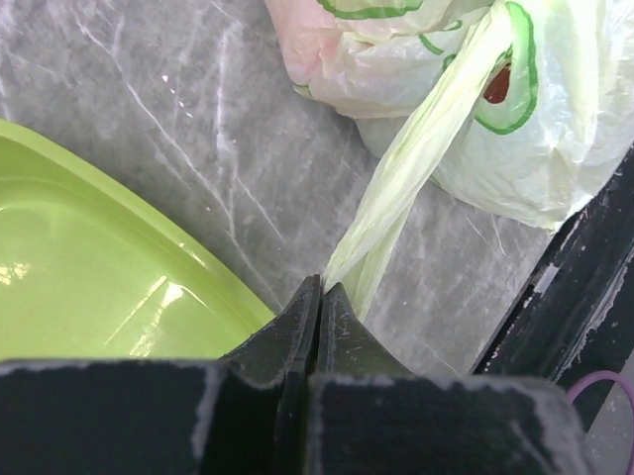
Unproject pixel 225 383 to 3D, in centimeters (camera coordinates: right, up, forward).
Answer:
(-0.8, -1.3, 3.7)

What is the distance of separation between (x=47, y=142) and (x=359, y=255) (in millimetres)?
175

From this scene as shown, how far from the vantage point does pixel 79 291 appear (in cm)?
29.1

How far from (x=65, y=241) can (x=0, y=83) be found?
11.0 centimetres

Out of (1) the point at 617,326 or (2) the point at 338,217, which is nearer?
(2) the point at 338,217

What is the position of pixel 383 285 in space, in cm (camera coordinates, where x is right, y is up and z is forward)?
(5.3, -3.8, 33.2)

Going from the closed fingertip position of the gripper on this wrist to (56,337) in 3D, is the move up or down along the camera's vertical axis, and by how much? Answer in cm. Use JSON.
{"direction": "down", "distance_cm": 4.7}

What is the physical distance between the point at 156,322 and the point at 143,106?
0.149m

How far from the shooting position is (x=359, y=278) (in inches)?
5.65

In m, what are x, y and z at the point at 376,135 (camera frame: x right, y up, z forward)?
(0.042, 0.071, 0.296)

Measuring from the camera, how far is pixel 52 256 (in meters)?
0.288

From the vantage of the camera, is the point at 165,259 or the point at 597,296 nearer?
the point at 165,259

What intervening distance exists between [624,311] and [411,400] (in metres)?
0.438

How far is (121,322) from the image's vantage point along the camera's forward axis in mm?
295

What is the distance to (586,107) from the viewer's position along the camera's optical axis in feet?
0.561

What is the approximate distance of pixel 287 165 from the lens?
0.320 metres

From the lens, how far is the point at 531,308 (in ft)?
1.166

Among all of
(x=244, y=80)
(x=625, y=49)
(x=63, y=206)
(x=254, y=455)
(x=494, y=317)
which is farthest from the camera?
(x=494, y=317)

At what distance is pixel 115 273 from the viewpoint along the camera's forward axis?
0.968ft

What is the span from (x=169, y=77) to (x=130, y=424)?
31.4 centimetres

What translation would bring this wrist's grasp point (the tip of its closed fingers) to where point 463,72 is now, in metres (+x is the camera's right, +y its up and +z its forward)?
(0.052, 0.080, 0.007)

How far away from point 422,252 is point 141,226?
0.208 meters

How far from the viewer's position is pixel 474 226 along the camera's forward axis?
348 mm

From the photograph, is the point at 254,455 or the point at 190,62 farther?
the point at 190,62

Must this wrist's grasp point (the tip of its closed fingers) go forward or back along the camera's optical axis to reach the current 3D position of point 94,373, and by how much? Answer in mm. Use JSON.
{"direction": "back", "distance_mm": 114}

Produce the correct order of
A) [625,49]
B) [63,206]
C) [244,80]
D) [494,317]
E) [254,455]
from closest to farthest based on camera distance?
[254,455] → [625,49] → [63,206] → [244,80] → [494,317]

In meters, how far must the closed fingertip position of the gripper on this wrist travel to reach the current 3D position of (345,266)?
0.016
